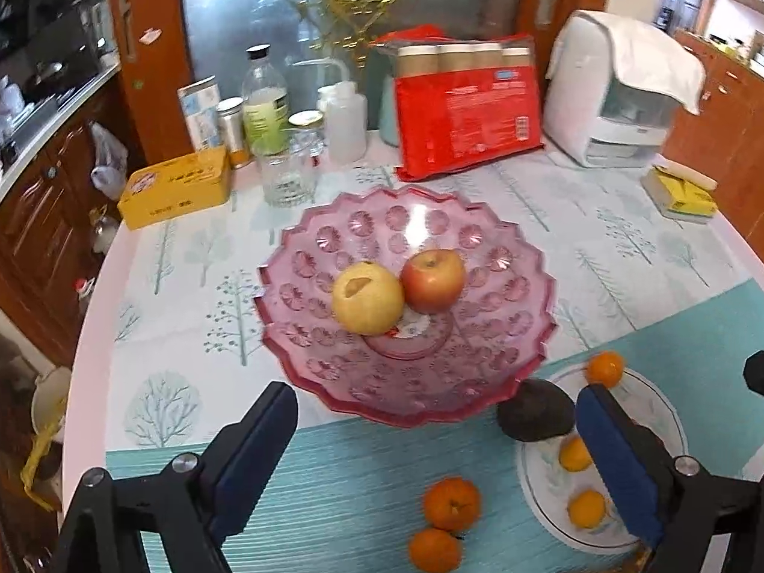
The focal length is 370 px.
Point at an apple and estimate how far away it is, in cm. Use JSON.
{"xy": [432, 276], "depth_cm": 35.3}
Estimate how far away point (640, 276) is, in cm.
46.7
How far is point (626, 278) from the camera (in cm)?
46.2
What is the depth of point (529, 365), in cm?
28.7
